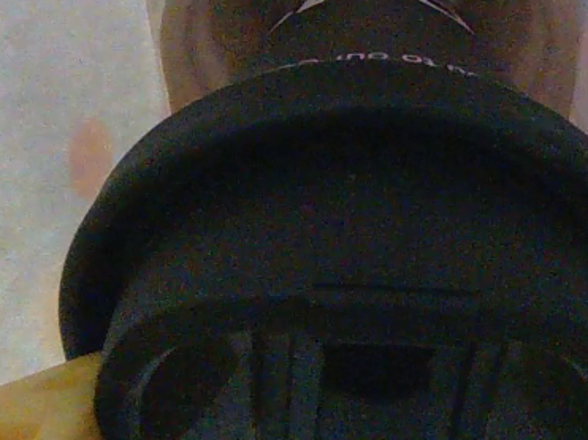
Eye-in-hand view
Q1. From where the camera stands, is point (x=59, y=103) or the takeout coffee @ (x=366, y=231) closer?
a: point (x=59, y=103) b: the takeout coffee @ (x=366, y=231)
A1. b: the takeout coffee @ (x=366, y=231)

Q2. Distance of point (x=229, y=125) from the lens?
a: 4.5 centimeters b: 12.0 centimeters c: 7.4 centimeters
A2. c: 7.4 centimeters

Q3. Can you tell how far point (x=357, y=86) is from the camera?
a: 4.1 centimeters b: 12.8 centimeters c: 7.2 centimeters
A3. c: 7.2 centimeters

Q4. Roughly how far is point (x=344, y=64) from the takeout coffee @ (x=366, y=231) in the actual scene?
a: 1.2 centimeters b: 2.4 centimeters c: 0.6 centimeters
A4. b: 2.4 centimeters

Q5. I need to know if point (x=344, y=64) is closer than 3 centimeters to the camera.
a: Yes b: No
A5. b: No

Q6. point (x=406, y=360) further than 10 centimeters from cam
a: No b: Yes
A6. a: No

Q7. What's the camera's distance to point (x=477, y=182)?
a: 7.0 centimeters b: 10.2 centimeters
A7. a: 7.0 centimeters

